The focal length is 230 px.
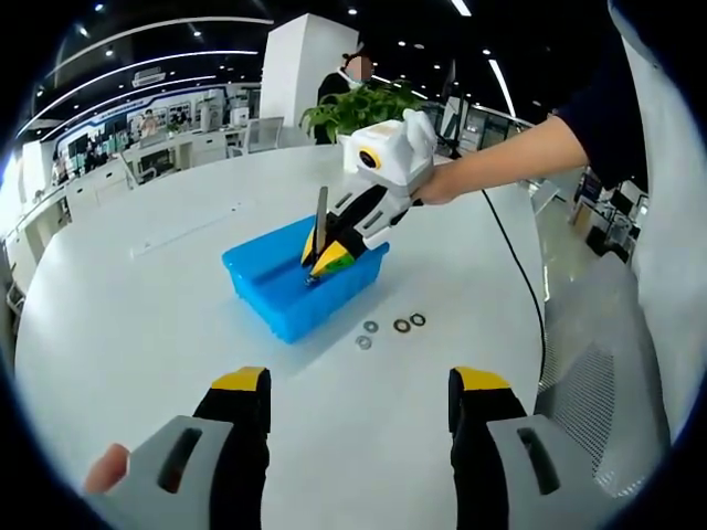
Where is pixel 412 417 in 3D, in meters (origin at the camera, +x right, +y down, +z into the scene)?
(0.047, 0.130, 0.165)

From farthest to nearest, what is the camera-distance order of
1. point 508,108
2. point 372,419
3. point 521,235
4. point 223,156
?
point 508,108 > point 223,156 > point 521,235 > point 372,419

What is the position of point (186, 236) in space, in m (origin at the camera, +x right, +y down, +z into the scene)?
(-0.310, -0.052, 0.335)

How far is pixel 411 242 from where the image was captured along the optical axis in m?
0.40

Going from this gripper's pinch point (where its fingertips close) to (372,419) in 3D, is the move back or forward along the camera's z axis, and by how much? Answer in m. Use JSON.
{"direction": "forward", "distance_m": 0.047}

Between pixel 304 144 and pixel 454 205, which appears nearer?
pixel 454 205

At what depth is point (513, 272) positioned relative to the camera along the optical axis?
14.59 inches

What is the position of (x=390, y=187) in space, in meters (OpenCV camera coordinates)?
(0.034, -0.082, 0.232)

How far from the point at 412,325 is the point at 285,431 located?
0.567ft

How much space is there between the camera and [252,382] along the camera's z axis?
85 millimetres

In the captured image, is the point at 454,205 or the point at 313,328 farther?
the point at 454,205

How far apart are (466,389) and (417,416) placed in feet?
0.36

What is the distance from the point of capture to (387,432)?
153mm

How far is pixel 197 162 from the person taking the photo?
1868 millimetres

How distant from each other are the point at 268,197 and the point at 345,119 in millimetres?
321

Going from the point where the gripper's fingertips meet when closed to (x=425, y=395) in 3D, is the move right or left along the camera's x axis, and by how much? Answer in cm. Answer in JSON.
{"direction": "right", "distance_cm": 5.8}

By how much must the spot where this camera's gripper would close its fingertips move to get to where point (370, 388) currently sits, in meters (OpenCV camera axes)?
(0.008, 0.050, 0.071)

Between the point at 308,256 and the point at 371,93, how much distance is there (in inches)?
24.93

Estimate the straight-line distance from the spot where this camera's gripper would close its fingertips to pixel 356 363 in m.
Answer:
0.10

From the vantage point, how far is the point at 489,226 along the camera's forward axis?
1.738ft

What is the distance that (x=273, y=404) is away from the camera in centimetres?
16.0

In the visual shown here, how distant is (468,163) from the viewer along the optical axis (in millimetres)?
233

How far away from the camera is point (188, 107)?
131.17 inches

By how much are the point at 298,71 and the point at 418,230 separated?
311.2 cm

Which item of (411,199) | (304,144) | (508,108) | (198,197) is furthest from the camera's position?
(508,108)

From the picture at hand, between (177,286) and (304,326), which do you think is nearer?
(304,326)

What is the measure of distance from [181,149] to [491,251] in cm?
320.7
